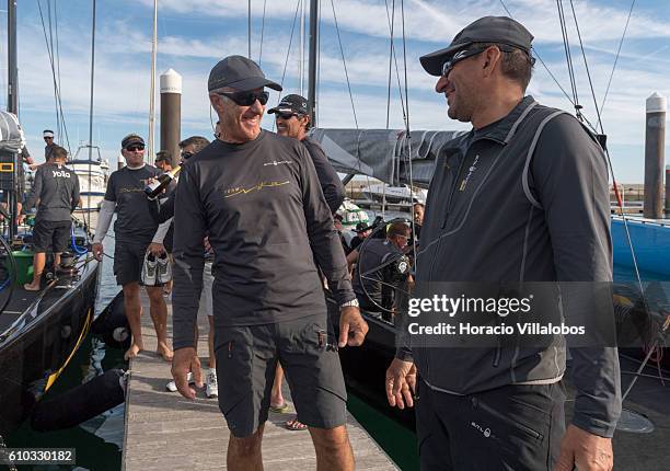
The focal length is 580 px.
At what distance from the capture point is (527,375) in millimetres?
1487

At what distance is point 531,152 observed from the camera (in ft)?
4.72

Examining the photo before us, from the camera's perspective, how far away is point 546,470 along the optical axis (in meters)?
1.45

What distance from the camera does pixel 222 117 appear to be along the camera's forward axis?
238 centimetres

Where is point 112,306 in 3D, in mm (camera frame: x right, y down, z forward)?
(-2857, 906, 7465)

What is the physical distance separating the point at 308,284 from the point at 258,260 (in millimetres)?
235

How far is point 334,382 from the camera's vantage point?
237cm

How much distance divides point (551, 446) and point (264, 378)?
1181 millimetres

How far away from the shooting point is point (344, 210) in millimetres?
23812

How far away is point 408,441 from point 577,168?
480 centimetres

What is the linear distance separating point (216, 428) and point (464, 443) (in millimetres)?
2657

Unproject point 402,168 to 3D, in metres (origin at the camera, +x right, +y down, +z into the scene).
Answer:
(0.78, -0.78, 6.77)

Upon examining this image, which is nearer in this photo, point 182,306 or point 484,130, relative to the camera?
point 484,130

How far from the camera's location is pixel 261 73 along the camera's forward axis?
249 centimetres

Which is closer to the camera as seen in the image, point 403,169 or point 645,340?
point 645,340

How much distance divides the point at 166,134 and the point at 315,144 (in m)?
9.57

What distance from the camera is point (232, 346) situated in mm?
2281

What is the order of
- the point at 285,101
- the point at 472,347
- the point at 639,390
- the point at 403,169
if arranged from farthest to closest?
the point at 403,169 > the point at 639,390 > the point at 285,101 > the point at 472,347

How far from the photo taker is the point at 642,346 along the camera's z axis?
5645 mm

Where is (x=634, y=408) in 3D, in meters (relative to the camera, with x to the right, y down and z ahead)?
(2.30, 1.32, 4.47)

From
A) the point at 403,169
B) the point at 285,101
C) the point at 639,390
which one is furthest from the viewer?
the point at 403,169

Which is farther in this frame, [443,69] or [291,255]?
[291,255]

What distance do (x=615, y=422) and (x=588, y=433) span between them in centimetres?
7
